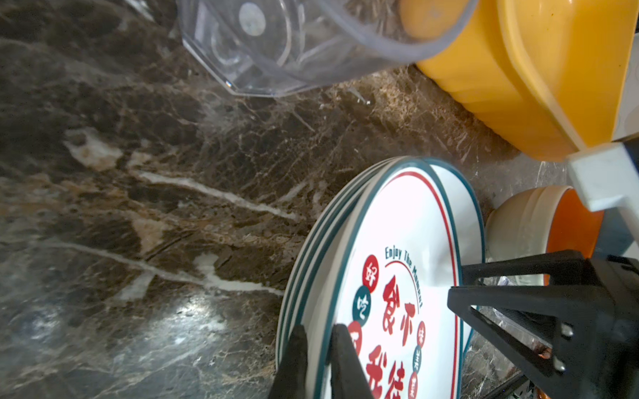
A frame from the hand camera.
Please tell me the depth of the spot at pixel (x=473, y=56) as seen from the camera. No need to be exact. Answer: It's about 15 centimeters away.
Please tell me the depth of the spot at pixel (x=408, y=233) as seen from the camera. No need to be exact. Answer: It's about 17 centimeters away.
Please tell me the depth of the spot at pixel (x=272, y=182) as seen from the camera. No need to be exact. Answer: It's about 14 centimeters away.
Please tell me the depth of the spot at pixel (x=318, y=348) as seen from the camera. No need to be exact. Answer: It's about 8 centimeters away.
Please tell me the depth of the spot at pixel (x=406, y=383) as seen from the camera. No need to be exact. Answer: It's about 18 centimeters away.
